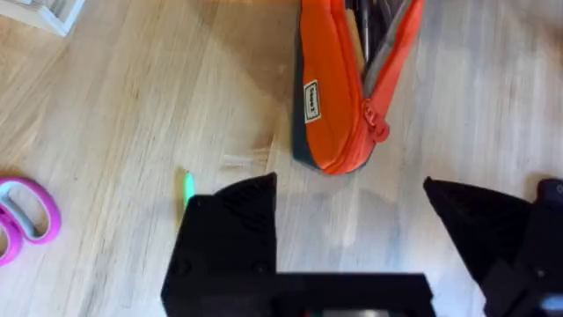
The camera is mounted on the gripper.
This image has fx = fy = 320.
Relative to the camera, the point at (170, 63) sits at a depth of 0.345 m.
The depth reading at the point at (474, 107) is 0.359 m.
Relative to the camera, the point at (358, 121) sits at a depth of 0.262 m.
